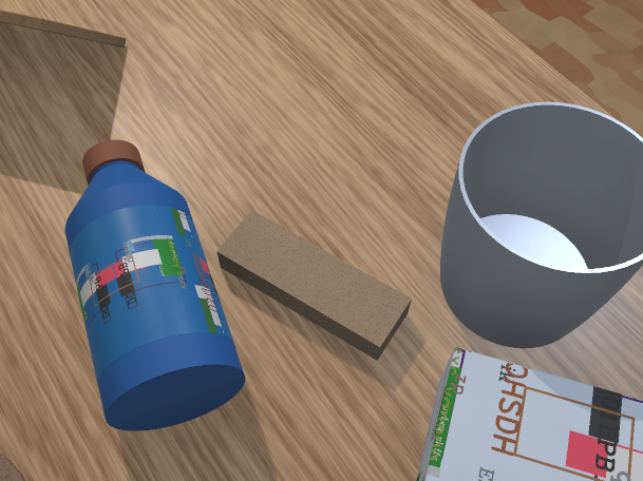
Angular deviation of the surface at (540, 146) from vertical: 2°
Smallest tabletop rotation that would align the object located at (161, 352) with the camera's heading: 22°
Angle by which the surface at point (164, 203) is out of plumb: 50°
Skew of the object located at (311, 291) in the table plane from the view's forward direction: 58°
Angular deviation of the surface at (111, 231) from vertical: 78°
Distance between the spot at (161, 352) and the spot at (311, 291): 9.1 centimeters
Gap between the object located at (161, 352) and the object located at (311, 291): 0.9 centimeters
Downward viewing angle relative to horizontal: 58°
